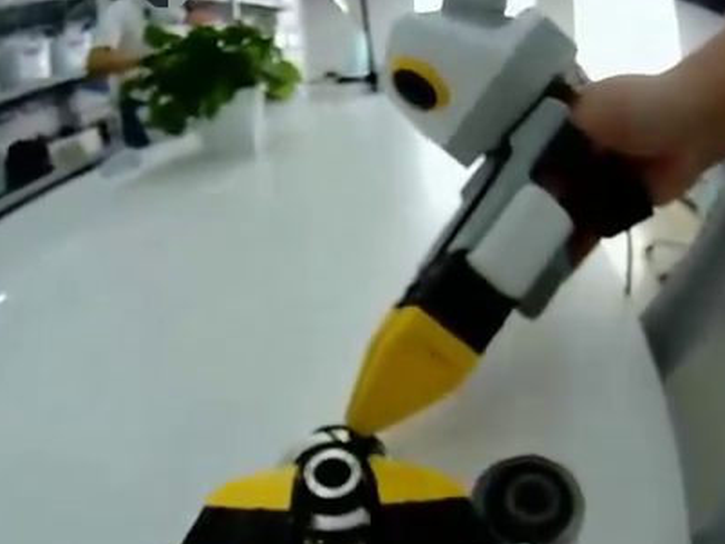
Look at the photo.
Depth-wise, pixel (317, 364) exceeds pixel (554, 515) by 10.0 cm.
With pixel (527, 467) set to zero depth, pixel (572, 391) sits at 5.1 cm.
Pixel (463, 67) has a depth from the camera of 12.5 cm.
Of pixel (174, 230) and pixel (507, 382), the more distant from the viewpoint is pixel (174, 230).
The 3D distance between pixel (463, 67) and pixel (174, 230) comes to 35.4 cm.
